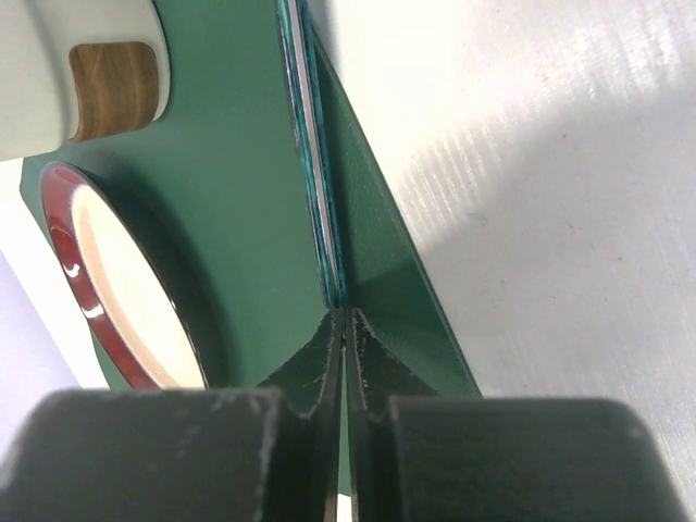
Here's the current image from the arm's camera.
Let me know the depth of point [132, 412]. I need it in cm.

It's roughly 3.3 centimetres from the lens.

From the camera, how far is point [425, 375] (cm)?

Looks like 14.4 centimetres.

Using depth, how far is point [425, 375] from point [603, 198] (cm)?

Close to 8.1 centimetres.

